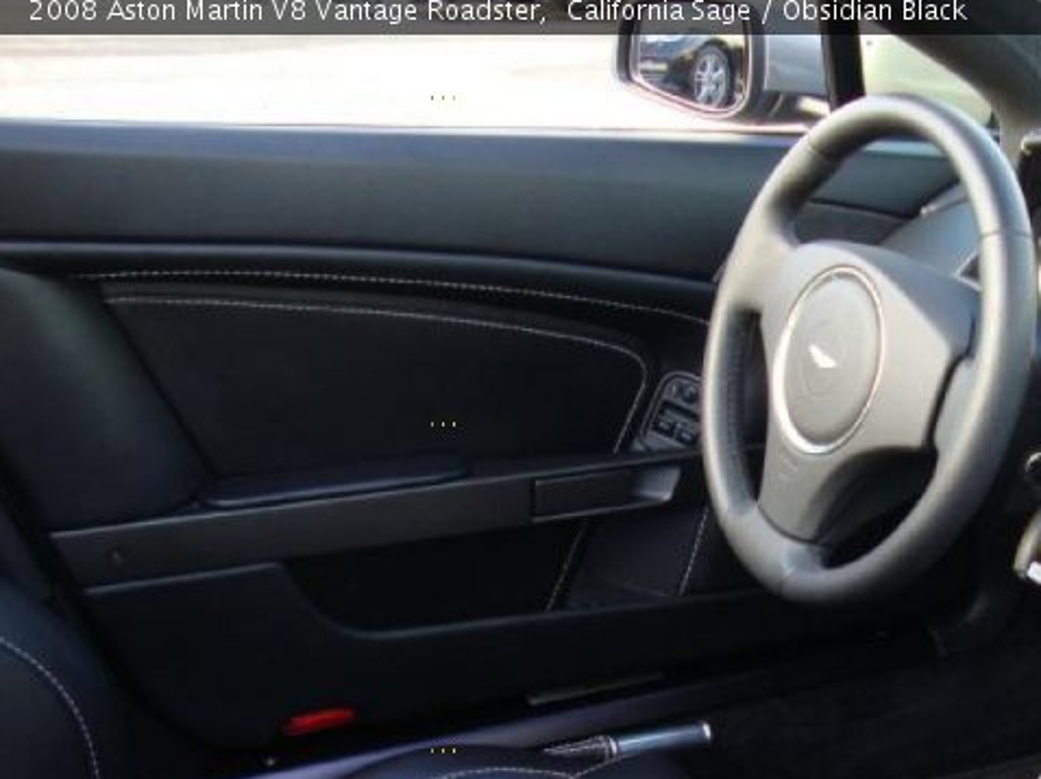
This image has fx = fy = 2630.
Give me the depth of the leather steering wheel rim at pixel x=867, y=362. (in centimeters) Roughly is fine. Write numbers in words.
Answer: one hundred seventy centimetres
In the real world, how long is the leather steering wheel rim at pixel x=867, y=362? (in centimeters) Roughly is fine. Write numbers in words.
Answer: thirty-three centimetres
